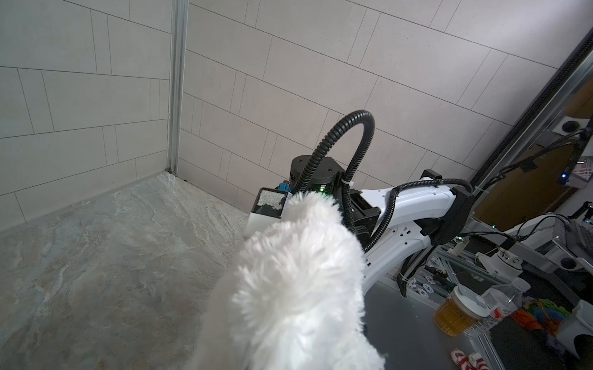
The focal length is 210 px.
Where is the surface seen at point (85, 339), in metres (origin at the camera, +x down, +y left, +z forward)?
(0.263, 0.386, 0.348)

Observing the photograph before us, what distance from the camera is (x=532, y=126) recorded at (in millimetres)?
546

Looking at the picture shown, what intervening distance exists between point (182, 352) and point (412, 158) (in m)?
0.744

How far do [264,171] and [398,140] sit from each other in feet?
1.504

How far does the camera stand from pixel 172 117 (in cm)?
81.7

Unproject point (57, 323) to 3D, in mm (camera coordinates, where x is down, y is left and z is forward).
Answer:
(238, 444, 351)

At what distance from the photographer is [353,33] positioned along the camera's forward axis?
0.615 meters

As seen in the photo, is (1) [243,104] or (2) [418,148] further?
(1) [243,104]

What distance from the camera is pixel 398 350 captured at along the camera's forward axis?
557 millimetres

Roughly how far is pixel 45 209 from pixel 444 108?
1.103 meters

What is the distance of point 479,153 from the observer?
0.622 metres

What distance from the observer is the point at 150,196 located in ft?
2.316

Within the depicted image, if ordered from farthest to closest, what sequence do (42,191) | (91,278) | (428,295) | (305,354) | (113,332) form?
(428,295) > (42,191) > (91,278) > (113,332) > (305,354)

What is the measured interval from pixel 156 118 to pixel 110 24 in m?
0.276

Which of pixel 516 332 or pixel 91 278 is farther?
pixel 516 332

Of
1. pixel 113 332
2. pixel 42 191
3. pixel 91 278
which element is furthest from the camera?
pixel 42 191

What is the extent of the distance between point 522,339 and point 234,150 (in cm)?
122.6

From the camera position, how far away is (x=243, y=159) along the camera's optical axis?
32.47 inches

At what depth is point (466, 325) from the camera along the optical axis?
62.8 cm

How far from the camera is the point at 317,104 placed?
27.33 inches

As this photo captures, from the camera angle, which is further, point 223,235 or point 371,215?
point 223,235

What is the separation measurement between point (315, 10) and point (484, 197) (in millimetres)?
671

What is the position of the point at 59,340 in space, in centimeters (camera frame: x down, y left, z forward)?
(25.7, 42.1, 33.3)
